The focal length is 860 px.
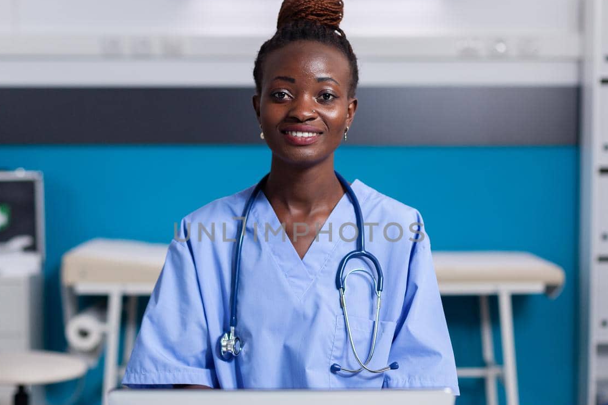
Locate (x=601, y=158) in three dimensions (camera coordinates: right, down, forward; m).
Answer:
(1.14, -0.17, 3.33)

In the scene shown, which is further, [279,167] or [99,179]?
[99,179]

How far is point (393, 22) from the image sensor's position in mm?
3482

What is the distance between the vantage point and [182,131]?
3.48 metres

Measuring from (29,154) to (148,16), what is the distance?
2.40 feet

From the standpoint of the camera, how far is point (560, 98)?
3472 millimetres

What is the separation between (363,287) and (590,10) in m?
2.40

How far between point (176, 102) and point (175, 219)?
47 centimetres

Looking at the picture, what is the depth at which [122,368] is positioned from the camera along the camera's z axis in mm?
3430

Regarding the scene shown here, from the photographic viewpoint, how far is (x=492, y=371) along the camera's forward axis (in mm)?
3313

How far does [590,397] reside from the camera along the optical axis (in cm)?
335

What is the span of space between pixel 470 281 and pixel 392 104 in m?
0.82

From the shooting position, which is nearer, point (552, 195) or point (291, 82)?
point (291, 82)

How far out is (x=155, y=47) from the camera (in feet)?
11.2

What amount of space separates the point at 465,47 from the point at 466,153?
42 centimetres

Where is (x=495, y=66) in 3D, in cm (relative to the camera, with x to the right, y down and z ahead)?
(77, -55, 349)

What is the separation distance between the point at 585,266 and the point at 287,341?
7.76 ft

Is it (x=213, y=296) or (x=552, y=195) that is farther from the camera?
(x=552, y=195)

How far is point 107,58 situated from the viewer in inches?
136

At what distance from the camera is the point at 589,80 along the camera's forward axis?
3361 mm

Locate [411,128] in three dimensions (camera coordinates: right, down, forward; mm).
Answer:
(432, -299, 3481)
